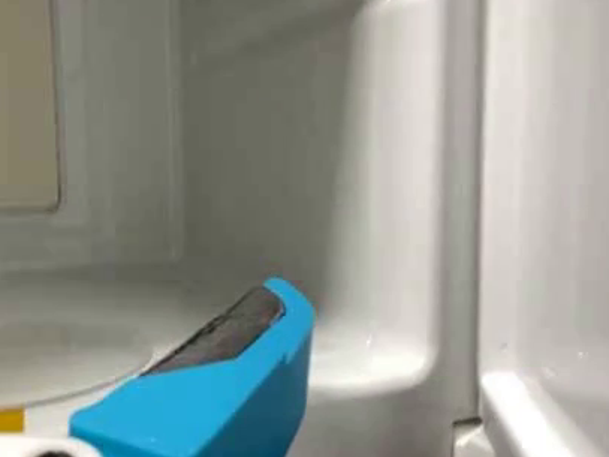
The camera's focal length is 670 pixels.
what is distance of the spot at (316, 206) to the camera
(A) 103 millimetres
(B) 61 millimetres
(C) 289 millimetres
(D) 172 millimetres

(C)

what is distance of the spot at (72, 29) to the camera
(A) 1217 millimetres
(B) 703 millimetres
(C) 235 millimetres
(D) 406 millimetres

(D)

what is distance of the spot at (3, 93) to the camera
(A) 118 millimetres
(B) 65 millimetres
(C) 393 millimetres
(D) 216 millimetres

(C)

what is distance of the spot at (509, 277) to the camera
(A) 38 millimetres
(B) 83 millimetres
(C) 182 millimetres
(D) 17 millimetres

(C)

what is distance of the spot at (505, 372) to the camera
(A) 113 millimetres
(B) 182 millimetres

(B)

what is distance of the spot at (126, 120) to the camera
(A) 426 millimetres
(B) 276 millimetres
(C) 660 millimetres
(D) 1020 millimetres

(A)

What's the z-distance of the spot at (326, 90) from the camera?
(A) 190 millimetres
(B) 407 millimetres
(C) 278 millimetres

(C)

